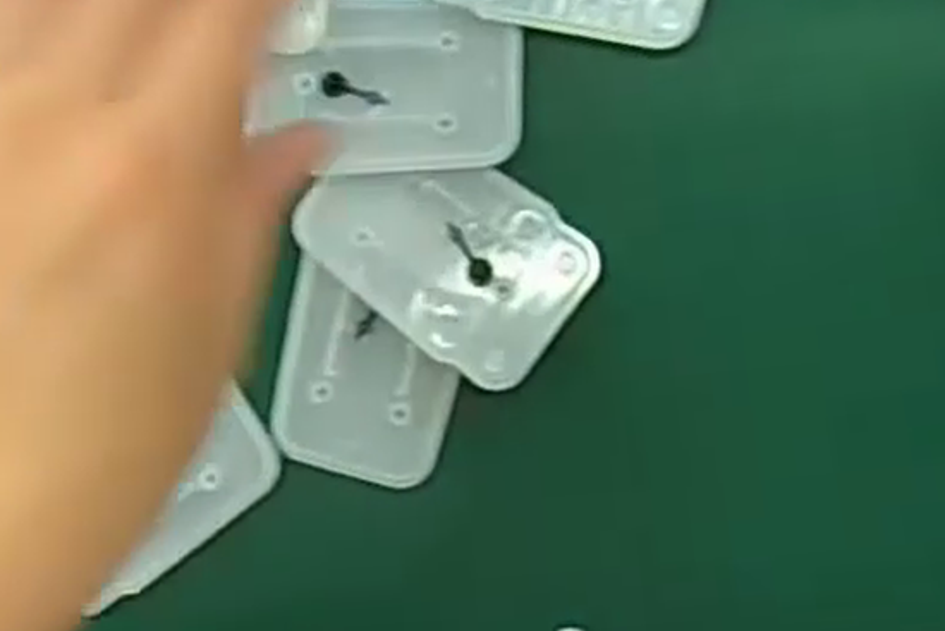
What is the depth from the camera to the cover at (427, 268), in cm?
33.3
